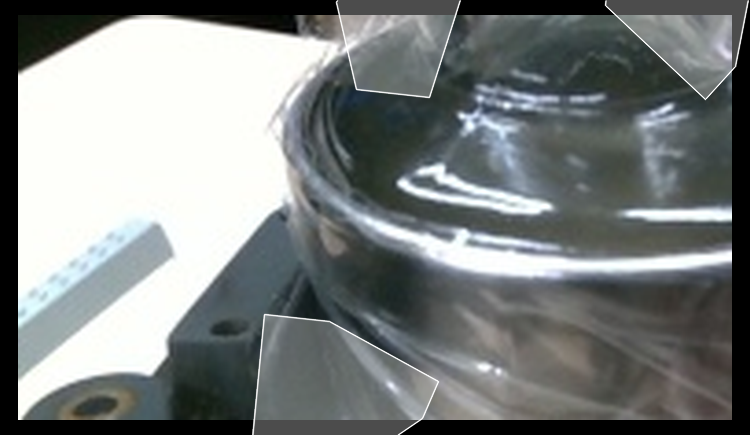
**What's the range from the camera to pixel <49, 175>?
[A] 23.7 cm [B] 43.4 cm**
[B] 43.4 cm

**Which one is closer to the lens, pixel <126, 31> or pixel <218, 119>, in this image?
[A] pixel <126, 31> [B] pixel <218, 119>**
[B] pixel <218, 119>

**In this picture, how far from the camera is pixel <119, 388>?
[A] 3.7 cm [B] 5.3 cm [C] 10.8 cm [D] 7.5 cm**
[D] 7.5 cm

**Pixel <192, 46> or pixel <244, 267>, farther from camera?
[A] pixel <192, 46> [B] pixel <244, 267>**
[A] pixel <192, 46>

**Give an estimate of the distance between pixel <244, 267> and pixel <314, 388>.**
1.5 cm.

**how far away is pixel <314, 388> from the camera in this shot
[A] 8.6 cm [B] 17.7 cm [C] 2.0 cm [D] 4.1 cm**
[A] 8.6 cm

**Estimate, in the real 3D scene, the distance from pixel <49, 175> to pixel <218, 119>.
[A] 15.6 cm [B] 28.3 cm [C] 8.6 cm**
[C] 8.6 cm

